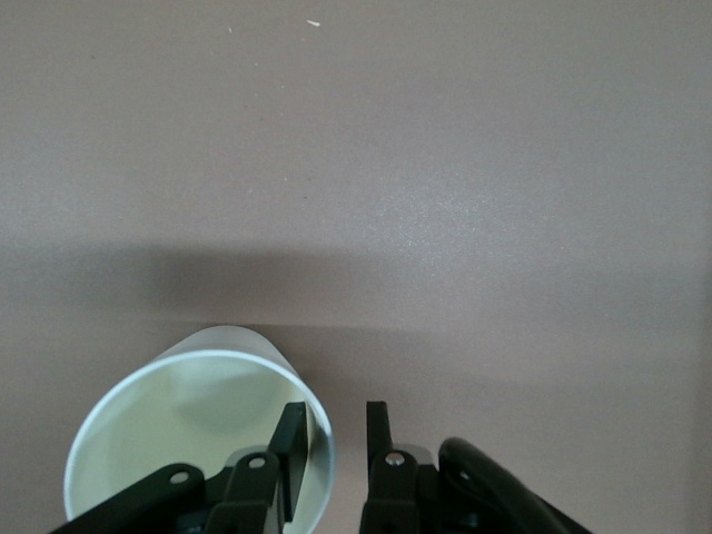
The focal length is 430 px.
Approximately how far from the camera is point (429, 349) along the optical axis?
212mm

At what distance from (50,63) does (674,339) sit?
333 mm

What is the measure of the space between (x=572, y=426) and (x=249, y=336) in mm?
168

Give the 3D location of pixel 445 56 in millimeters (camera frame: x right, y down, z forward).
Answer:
(42, -103, 208)

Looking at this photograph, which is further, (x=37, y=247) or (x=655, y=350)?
(x=655, y=350)

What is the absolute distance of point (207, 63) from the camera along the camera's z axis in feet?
0.661

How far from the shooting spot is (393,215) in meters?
0.209

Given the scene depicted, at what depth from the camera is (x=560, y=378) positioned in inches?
8.54

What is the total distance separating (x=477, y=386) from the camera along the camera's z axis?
0.704ft

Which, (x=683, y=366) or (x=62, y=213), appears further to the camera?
(x=683, y=366)

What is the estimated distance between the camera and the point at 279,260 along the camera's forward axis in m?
0.207

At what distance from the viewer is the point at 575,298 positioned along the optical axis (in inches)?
8.51

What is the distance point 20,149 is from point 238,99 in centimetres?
10.3

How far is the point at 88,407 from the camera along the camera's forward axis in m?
0.203

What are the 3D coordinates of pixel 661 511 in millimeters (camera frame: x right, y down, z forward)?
(158, 126, 222)

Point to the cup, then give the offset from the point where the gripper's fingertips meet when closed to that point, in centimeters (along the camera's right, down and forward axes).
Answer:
(189,417), offset (-6.8, 1.0, 3.7)

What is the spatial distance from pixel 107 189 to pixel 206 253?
0.179 feet
